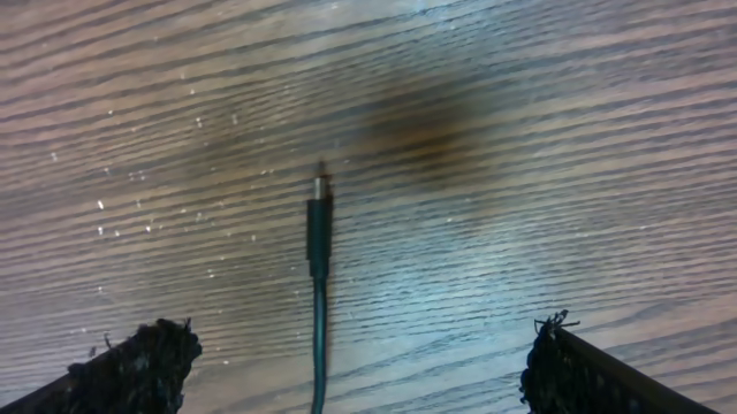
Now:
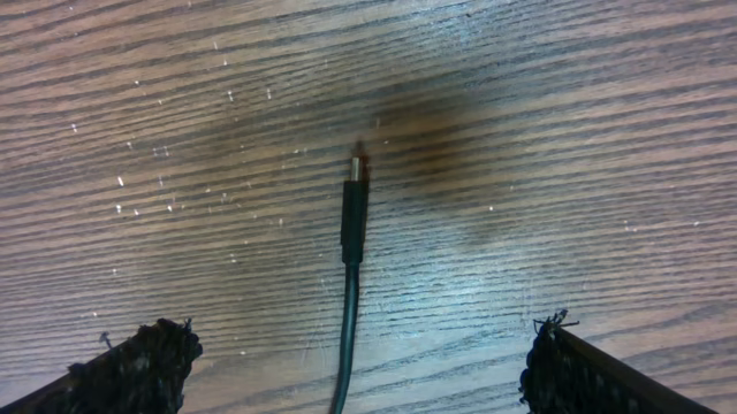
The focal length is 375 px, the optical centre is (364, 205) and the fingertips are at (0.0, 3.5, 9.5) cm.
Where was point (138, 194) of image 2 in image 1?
[118, 217]
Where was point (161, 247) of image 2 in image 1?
[143, 265]
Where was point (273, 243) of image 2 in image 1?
[248, 258]
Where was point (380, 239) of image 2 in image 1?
[347, 252]
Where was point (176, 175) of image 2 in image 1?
[153, 197]
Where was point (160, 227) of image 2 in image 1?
[141, 246]
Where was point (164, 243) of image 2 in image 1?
[145, 261]
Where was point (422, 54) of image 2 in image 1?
[375, 79]
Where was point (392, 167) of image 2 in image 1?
[354, 184]
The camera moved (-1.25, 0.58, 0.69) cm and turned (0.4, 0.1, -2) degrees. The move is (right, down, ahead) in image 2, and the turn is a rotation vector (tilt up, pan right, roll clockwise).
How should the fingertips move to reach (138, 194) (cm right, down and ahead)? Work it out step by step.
Match in image 1: (118, 217)
Lens distortion: small
With the camera's turn undone = (118, 217) rotated by (-0.4, -0.1, 2) degrees = (117, 211)
Disparity in x = 117 - 138 = -21 px
Pixels from centre = 117 - 364 = -247 px
Depth = (focal length × move right - pixels from centre × move ahead) / disparity = (375 × (-1.25) - (-247) × 0.69) / (-21) = (-468.75 - (-170.43)) / (-21) = -298.32 / (-21) = 14.2 cm
Right of the camera = (x - centre x) × depth / focal length = (138 - 364) × 14.2 / 375 = -8.6 cm
Down from the camera = (y - centre y) × depth / focal length = (194 - 205) × 14.2 / 375 = -0.4 cm
Offset = (right, down, depth) - fingertips = (-8.6, -0.4, 14.2) - (0.0, 3.5, 9.5) = (-8.6, -3.9, 4.7) cm
Is that point where the fingertips would close? no
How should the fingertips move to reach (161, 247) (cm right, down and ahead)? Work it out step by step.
Match in image 1: (143, 265)
Lens distortion: small
With the camera's turn undone = (143, 265) rotated by (-0.4, -0.1, 2) degrees = (140, 260)
Disparity in x = 140 - 161 = -21 px
Pixels from centre = 140 - 364 = -224 px
Depth = (focal length × move right - pixels from centre × move ahead) / disparity = (375 × (-1.25) - (-224) × 0.69) / (-21) = (-468.75 - (-154.56)) / (-21) = -314.19 / (-21) = 15.0 cm
Right of the camera = (x - centre x) × depth / focal length = (161 - 364) × 15.0 / 375 = -8.1 cm
Down from the camera = (y - centre y) × depth / focal length = (247 - 205) × 15.0 / 375 = 1.7 cm
Offset = (right, down, depth) - fingertips = (-8.1, 1.7, 15.0) - (0.0, 3.5, 9.5) = (-8.1, -1.8, 5.5) cm
Is that point where the fingertips would close? no
